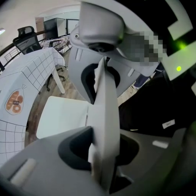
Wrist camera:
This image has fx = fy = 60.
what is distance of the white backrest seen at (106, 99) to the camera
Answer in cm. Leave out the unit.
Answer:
8.4
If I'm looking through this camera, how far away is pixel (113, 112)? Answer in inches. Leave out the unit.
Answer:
3.0
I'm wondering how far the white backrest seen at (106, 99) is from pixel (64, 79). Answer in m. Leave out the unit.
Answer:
1.268
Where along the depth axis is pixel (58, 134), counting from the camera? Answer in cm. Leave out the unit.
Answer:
5.9
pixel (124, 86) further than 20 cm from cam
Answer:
No
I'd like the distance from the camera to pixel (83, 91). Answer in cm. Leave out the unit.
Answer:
10.1
